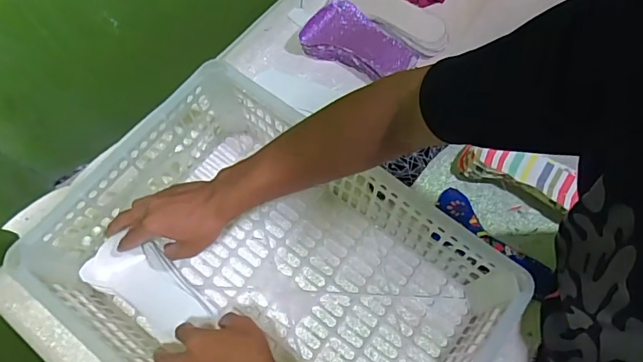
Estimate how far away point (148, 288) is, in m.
0.551
